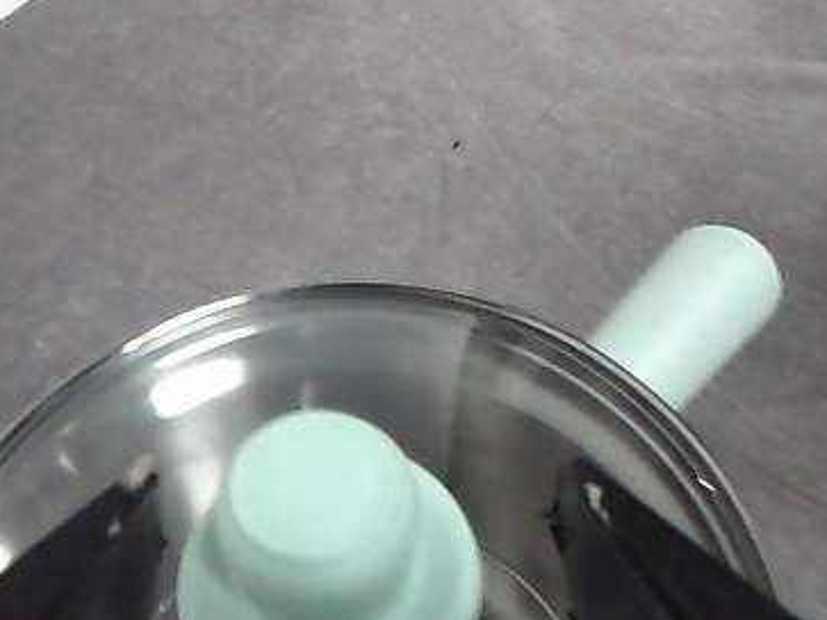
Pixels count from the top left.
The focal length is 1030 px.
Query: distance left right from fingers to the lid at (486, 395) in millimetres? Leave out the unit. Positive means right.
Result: 28
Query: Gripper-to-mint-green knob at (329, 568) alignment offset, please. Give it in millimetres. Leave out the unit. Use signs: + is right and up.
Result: [-5, -24]
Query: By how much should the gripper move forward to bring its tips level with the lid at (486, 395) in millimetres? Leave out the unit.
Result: 104
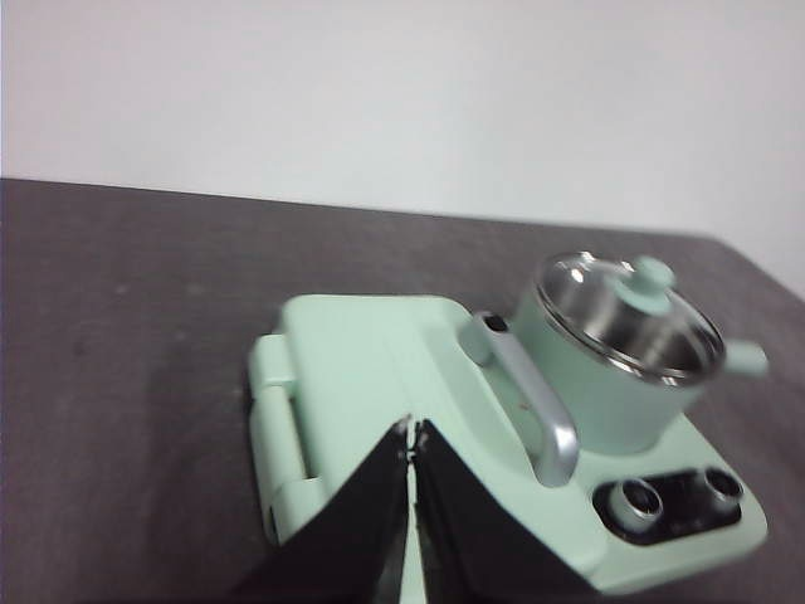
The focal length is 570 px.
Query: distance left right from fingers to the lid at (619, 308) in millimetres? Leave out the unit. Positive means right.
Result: 168
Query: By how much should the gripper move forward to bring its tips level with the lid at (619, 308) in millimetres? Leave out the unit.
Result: 332
